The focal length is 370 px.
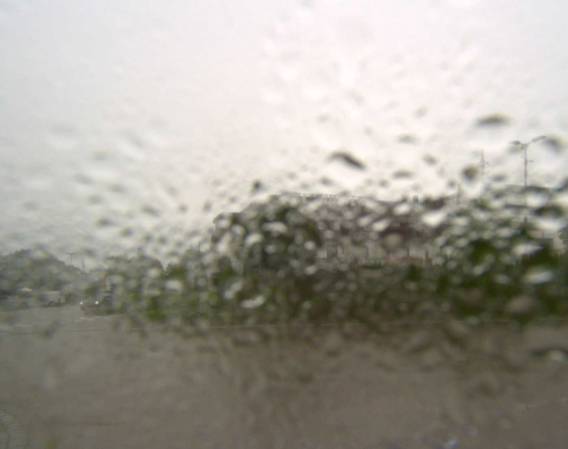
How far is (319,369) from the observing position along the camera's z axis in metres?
7.42

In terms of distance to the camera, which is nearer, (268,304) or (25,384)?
(25,384)

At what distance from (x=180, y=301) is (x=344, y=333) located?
8.47 meters

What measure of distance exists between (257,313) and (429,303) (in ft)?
28.5

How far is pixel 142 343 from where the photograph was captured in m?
13.1

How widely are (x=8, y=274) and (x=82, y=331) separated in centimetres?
3660

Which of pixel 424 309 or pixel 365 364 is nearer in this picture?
pixel 365 364

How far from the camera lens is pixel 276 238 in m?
22.5

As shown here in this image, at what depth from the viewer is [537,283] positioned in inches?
650

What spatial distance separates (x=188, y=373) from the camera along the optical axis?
7.94 m

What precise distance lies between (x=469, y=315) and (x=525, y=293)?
282cm

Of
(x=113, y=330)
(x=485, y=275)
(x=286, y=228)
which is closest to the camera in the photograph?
(x=485, y=275)

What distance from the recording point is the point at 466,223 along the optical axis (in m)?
19.9

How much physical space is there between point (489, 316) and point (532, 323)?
2100mm

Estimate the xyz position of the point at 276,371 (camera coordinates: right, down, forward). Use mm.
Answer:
(-144, 3138, 7619)

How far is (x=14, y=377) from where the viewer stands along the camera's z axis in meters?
8.58

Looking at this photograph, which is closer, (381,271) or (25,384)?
(25,384)

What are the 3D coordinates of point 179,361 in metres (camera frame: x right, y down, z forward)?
(-2.66, 3.53, 9.41)

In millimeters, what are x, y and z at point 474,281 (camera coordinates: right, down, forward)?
(9299, 2675, 17012)

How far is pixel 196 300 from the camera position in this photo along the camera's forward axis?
1874cm

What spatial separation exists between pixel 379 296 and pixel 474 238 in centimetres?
651

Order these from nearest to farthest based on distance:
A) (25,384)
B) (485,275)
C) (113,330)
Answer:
(25,384) → (485,275) → (113,330)

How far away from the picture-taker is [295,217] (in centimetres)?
2265
